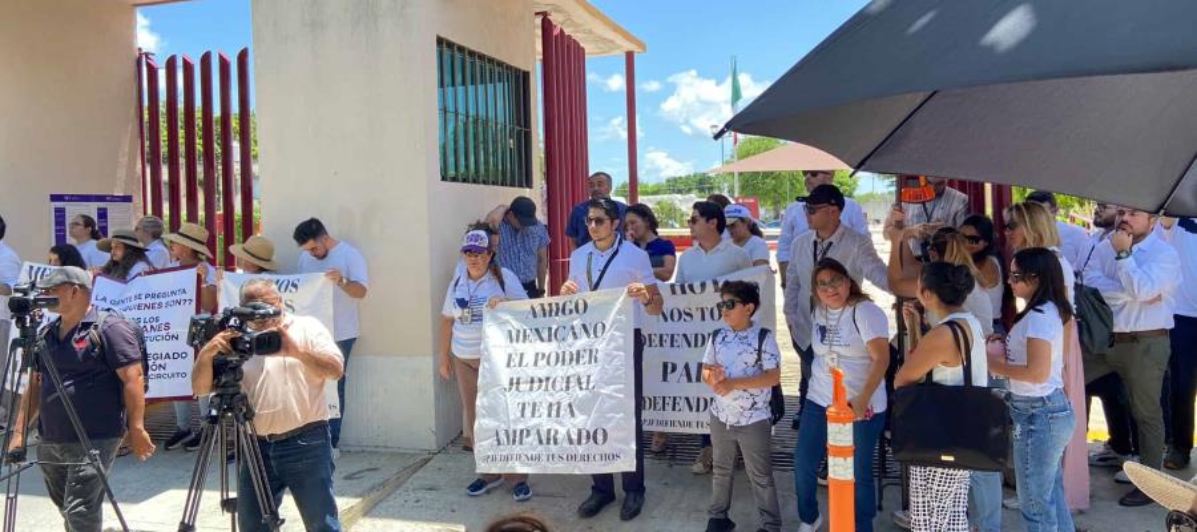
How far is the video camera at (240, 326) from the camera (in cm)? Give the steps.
Edge pixels: (188, 336), (279, 333)
Actual span ≈ 37.7 cm
Apparent span = sqrt((279 - 188)^2 + (336 - 333)^2) = 91 px
Focal length ≈ 850 px
Depth = focal length * actual span / apparent span = 850 * 37.7 / 91 = 352.1 cm
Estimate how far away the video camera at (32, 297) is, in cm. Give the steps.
Edge pixels: (7, 305), (56, 298)
Actual span ≈ 22.4 cm
Apparent span = sqrt((56 - 7)^2 + (305 - 298)^2) = 49 px
Depth = focal length * actual span / apparent span = 850 * 22.4 / 49 = 388.6 cm
